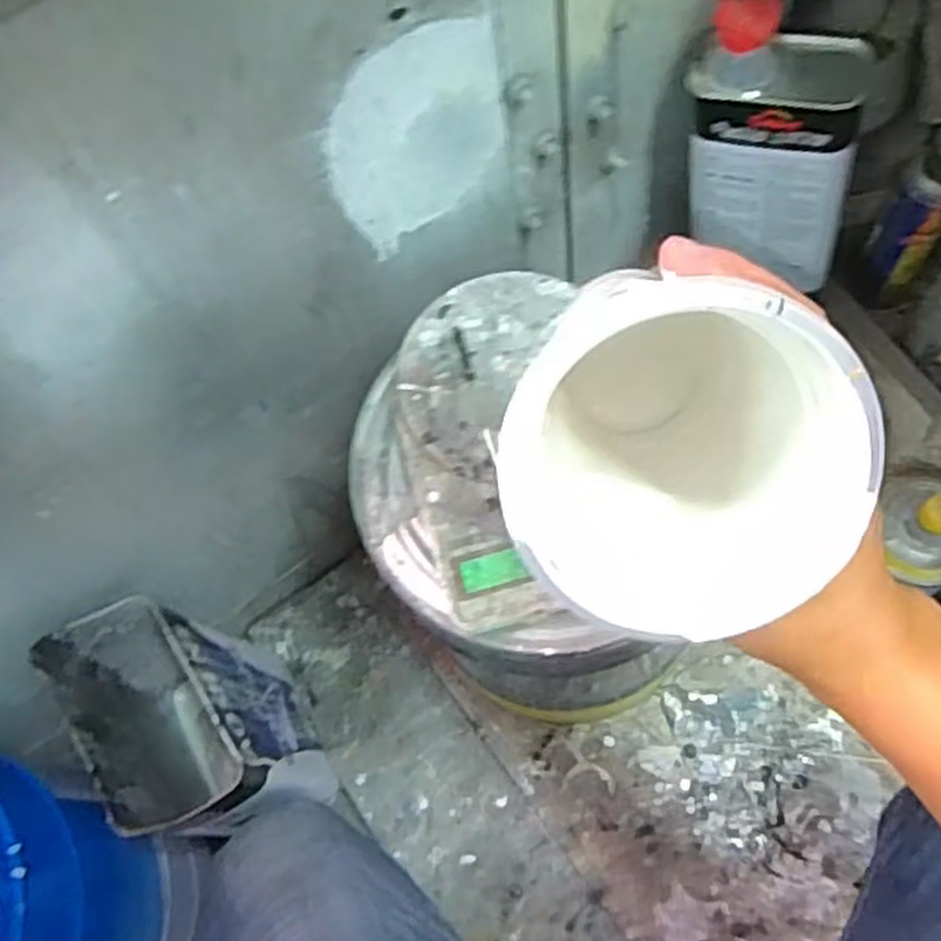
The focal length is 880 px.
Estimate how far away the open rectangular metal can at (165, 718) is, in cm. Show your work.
Edge pixels: (115, 602), (226, 831)
Real size ~ 23.1 cm
Size in the image = sqrt((226 - 115)**2 + (831 - 602)**2) = 254 px
Depth = focal length * real size / size in the image = 880 * 23.1 / 254 = 80.0 cm
